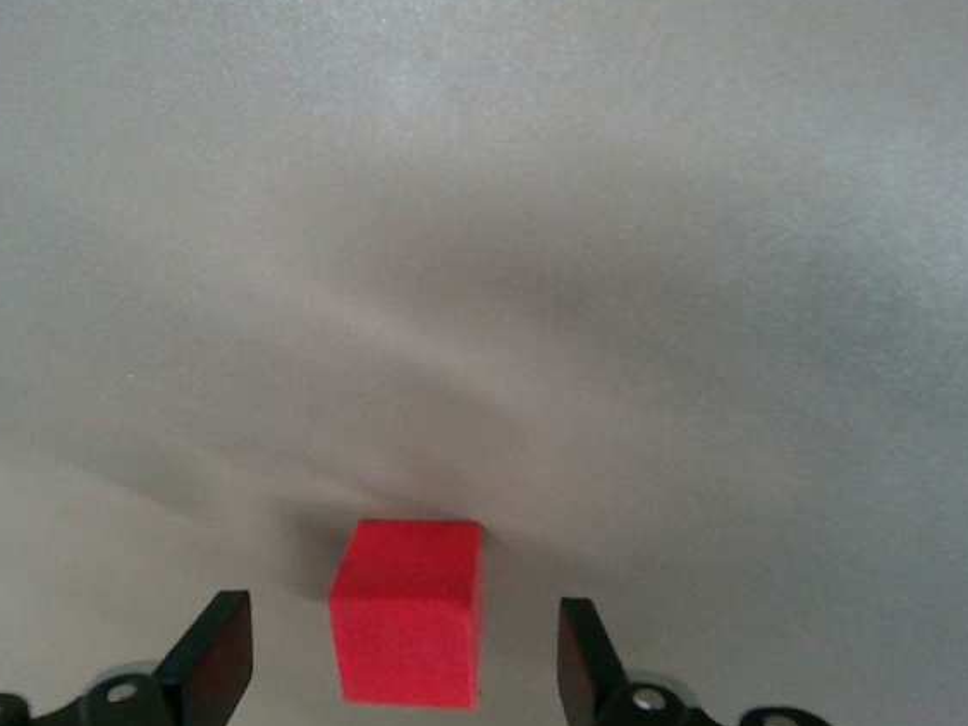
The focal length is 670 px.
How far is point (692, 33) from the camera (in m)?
0.12
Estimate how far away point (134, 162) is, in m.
0.15
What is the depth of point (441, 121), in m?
0.14
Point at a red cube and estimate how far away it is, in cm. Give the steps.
Pixel: (408, 587)
Endpoints: (403, 704), (407, 522)
Span in pixels = √((407 − 403)² + (704 − 522)²) = 182 px
Actual span ≈ 4.3 cm
Distance = focal length × actual span ÷ span in pixels = 670 × 4.3 ÷ 182 = 15.8 cm
